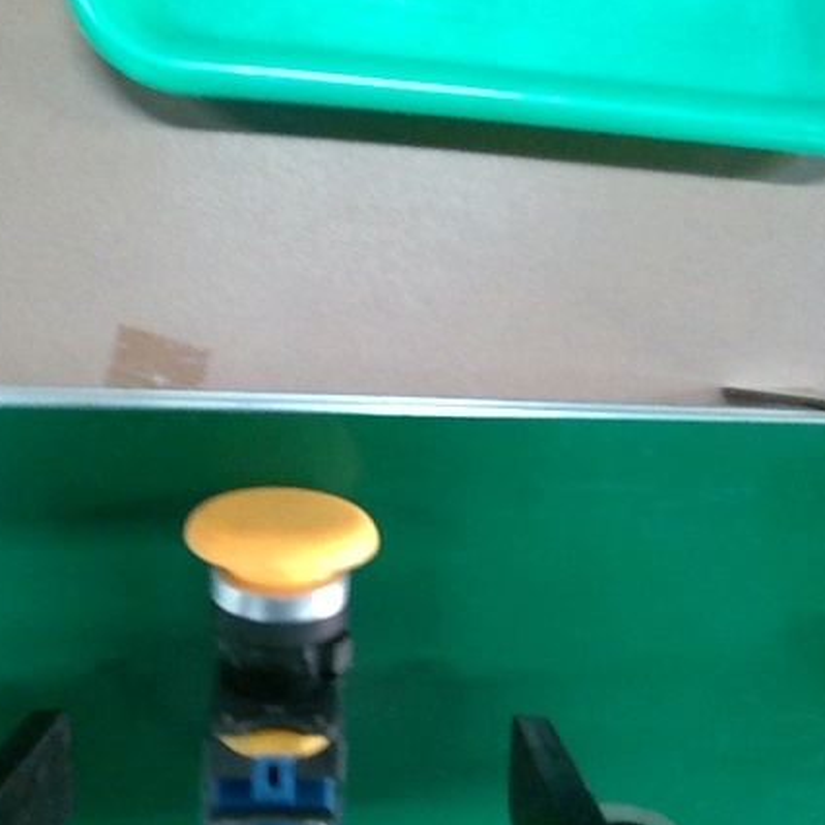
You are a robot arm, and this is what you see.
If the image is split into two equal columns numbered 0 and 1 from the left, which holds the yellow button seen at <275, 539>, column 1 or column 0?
column 0

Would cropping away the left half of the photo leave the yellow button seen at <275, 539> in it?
no

